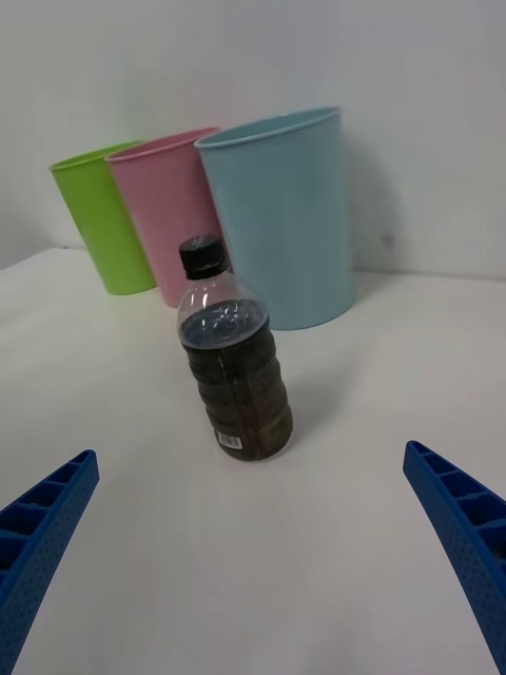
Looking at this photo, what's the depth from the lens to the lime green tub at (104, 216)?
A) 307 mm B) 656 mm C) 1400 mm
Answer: B
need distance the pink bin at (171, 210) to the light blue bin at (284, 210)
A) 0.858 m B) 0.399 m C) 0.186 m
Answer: C
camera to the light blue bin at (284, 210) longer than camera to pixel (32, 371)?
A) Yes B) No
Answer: B
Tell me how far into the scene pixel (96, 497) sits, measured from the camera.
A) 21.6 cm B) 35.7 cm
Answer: B
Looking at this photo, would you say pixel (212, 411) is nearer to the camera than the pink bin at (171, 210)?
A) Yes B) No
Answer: A
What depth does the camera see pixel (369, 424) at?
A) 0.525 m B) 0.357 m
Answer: B
